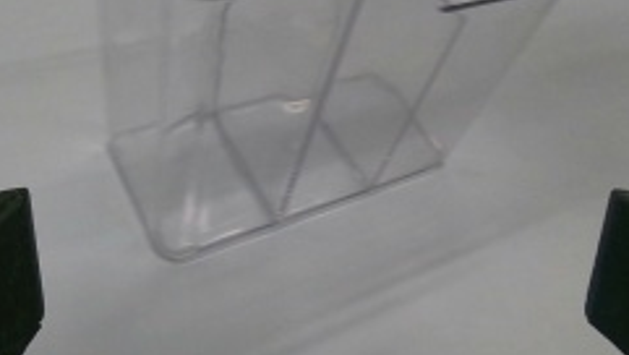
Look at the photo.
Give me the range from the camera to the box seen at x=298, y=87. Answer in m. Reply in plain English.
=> The distance between the lens and the box seen at x=298, y=87 is 0.144 meters.
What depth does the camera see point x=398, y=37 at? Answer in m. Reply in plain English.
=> The estimated depth of point x=398, y=37 from the camera is 0.150 meters.
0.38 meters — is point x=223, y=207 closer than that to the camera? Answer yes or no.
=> Yes.
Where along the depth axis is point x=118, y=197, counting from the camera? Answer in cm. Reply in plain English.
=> Point x=118, y=197 has a depth from the camera of 19.4 centimeters.
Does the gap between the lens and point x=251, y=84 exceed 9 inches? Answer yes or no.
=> No.
